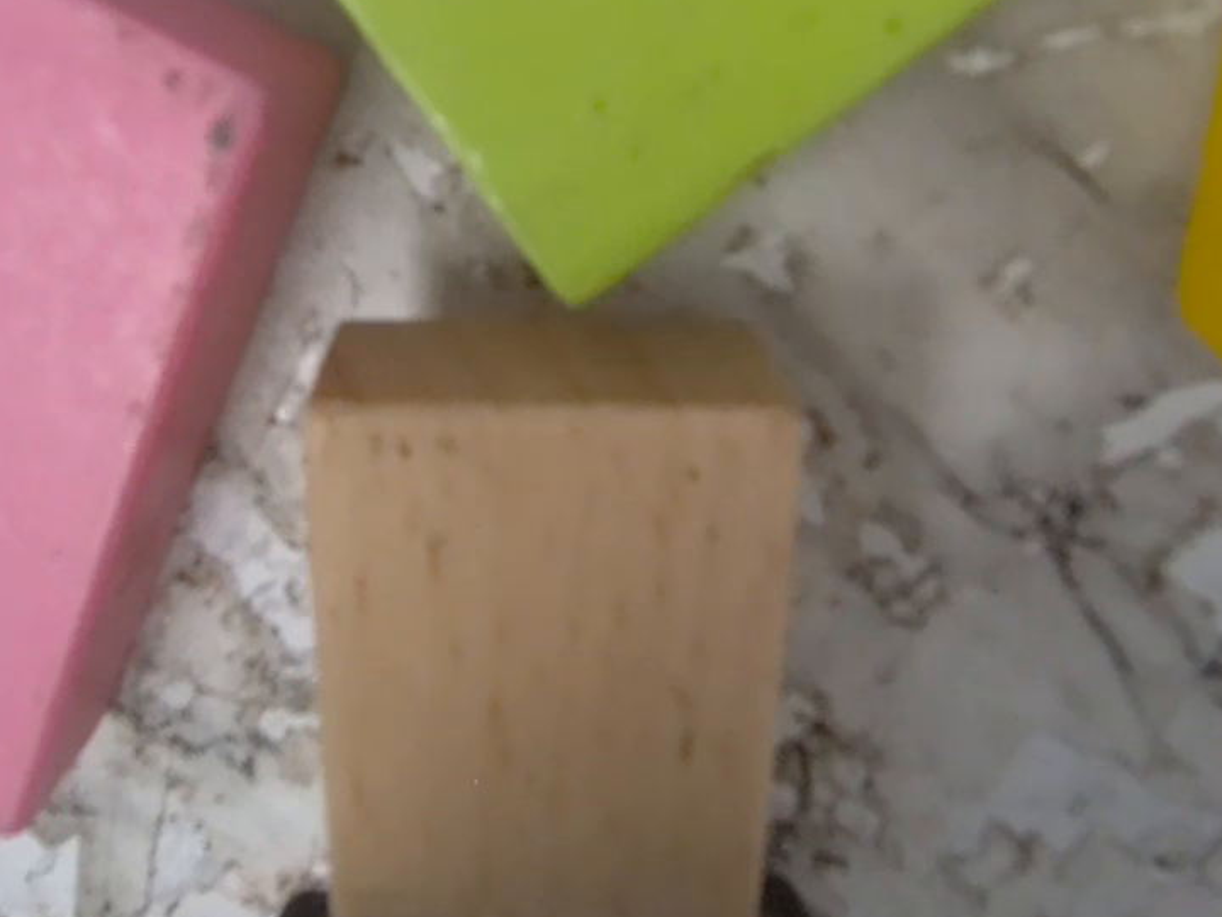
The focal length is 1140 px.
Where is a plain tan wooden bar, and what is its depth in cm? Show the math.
Position in the image: (496, 844)
Opposite edges: (330, 826), (764, 826)
Size in the image = 764 - 330 = 434 px
True size ≈ 2.8 cm
Depth = focal length · true size / size in the image = 1140 · 2.8 / 434 = 7.4 cm
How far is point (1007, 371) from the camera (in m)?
0.080
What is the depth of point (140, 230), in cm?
7.1
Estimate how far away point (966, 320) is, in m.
0.080
